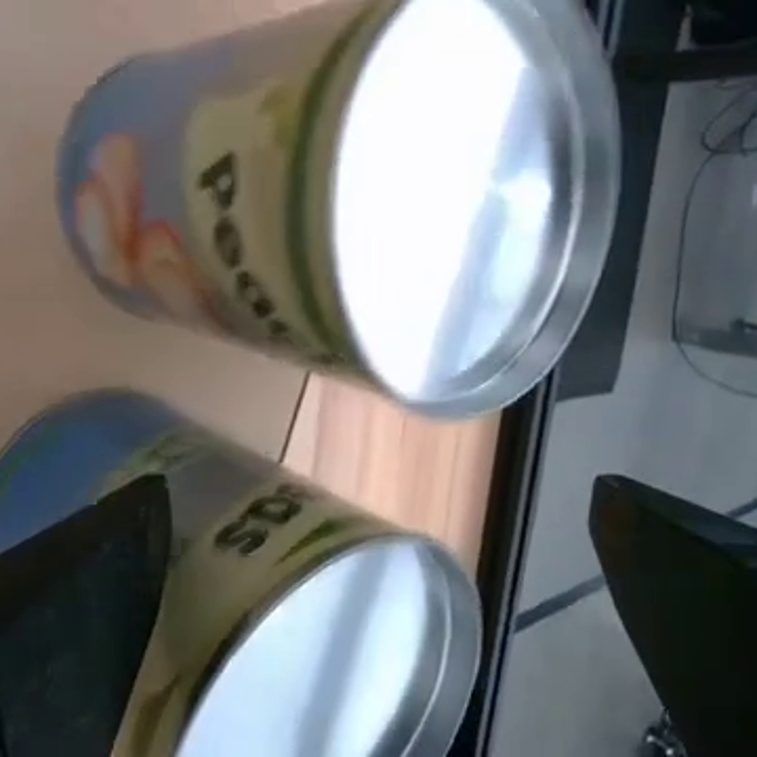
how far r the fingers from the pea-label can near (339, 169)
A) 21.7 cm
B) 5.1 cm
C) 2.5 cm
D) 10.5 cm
B)

